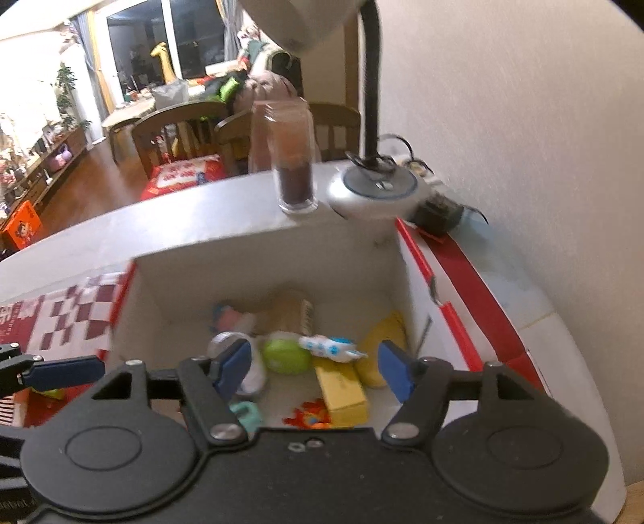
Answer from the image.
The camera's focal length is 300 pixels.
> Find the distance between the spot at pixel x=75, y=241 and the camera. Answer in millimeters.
480 mm
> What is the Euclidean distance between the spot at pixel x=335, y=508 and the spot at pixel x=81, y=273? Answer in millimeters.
567 mm
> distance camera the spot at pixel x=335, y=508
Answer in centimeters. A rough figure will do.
4 cm
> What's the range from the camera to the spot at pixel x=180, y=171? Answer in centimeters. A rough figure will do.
102 cm
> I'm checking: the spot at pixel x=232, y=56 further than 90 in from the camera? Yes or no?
Yes
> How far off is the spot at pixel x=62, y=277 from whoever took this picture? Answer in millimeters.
411 mm
